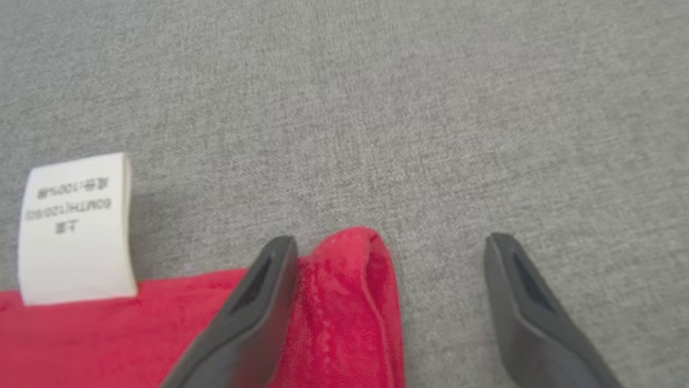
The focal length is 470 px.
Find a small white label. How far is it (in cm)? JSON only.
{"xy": [76, 266], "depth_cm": 10.1}
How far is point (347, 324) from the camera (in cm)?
9.4
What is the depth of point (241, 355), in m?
0.075
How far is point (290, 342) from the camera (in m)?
0.096
